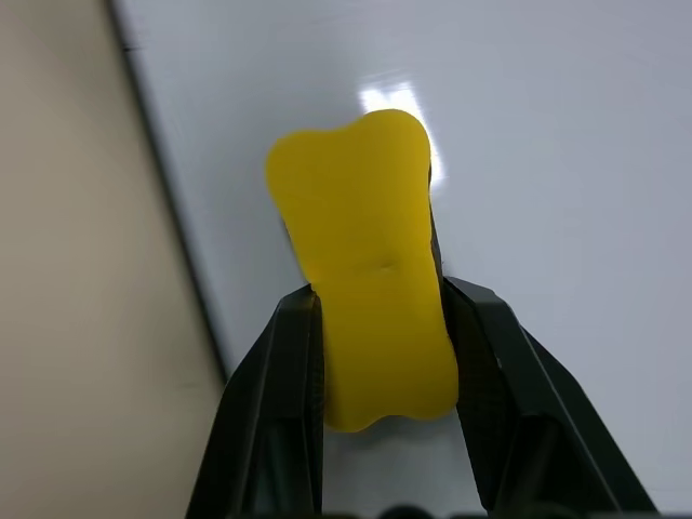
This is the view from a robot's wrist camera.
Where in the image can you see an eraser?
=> x=368, y=285
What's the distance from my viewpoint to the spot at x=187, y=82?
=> 4.4 in
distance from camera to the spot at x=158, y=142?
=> 4.6 in
